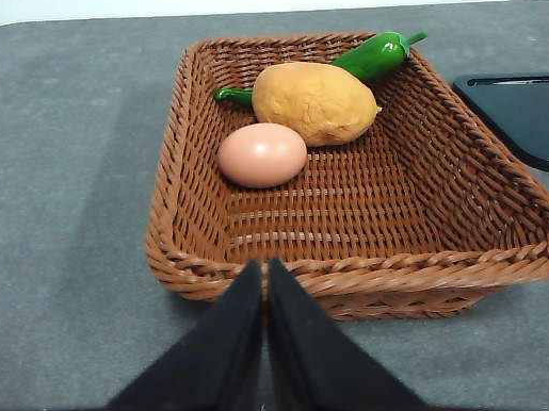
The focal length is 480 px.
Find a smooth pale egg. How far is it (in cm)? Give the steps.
Position in the image: (262, 155)
Edges: (218, 155), (306, 155)
Size in pixels = 306 - 218 = 88 px
Physical size ≈ 5.9 cm
Distance = focal length × physical size / size in pixels = 480 × 5.9 / 88 = 32.2 cm
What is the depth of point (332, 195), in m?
0.33
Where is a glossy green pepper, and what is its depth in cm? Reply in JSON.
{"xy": [383, 50], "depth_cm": 38.9}
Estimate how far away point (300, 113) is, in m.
0.34
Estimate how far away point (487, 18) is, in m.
0.69
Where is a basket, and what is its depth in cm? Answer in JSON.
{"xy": [412, 219], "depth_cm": 30.6}
